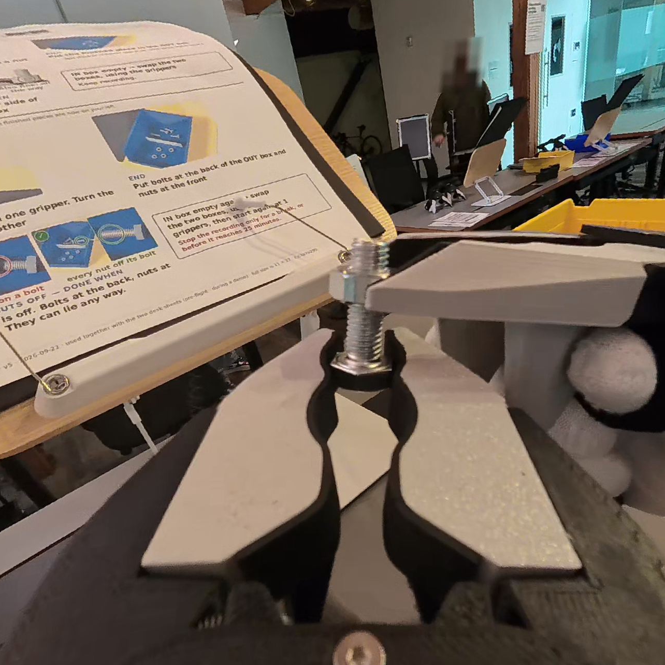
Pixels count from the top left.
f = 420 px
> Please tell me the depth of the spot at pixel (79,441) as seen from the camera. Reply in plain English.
That's 2652 millimetres.
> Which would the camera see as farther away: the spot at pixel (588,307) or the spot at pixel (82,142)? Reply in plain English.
the spot at pixel (82,142)
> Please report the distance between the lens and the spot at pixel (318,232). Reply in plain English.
308 millimetres.
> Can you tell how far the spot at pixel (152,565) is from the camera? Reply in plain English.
The depth is 62 millimetres.
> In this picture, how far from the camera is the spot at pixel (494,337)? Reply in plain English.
I'd say 152 millimetres.
